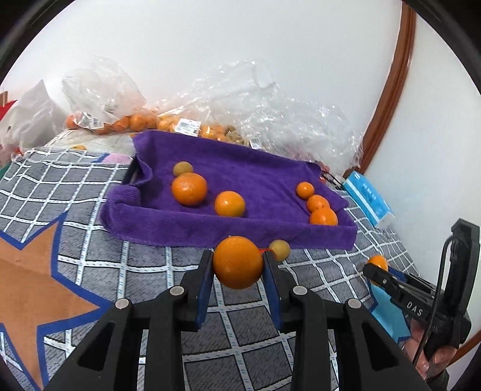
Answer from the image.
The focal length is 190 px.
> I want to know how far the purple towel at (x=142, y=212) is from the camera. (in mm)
It's 139 mm away.
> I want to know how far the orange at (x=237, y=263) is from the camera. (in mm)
It's 100 mm away.
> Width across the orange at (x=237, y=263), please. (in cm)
About 2.9 cm.
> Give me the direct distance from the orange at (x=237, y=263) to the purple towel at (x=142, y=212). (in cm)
I get 9.2 cm.
